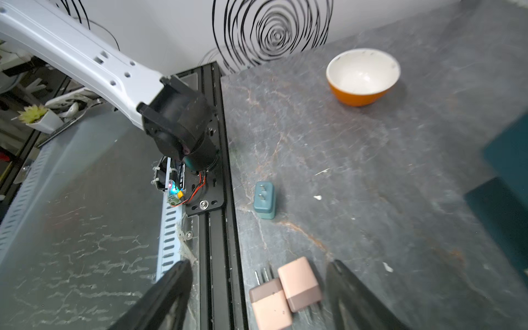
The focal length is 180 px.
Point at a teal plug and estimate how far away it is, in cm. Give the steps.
Pixel: (264, 189)
Edge pixels: (254, 199), (275, 200)
Span in pixels = √((275 − 254)² + (200 − 199)²) = 21 px
Real span ≈ 3.0 cm
Depth = focal length × real span / span in pixels = 180 × 3.0 / 21 = 25.7 cm
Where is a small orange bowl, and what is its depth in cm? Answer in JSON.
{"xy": [363, 71], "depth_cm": 36.4}
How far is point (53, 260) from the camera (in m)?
0.33
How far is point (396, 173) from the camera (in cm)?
28.7
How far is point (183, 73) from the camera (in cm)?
53.8
